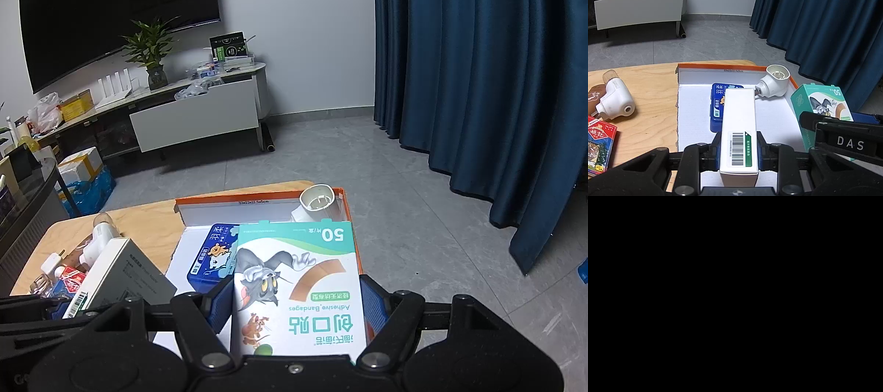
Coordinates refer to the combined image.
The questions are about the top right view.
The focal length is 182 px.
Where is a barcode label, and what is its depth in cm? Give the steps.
Location: (740, 150)
Edge pixels: (728, 149), (751, 149)
Span in pixels = 751 - 728 = 23 px
True span ~ 1.5 cm
Distance from the camera = focal length * true span / span in pixels = 182 * 1.5 / 23 = 11.9 cm
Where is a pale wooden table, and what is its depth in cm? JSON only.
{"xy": [652, 84], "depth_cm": 34.0}
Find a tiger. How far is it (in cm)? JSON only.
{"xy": [593, 146], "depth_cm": 18.7}
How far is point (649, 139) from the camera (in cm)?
25.2
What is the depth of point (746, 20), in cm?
178.2
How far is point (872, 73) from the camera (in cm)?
74.0
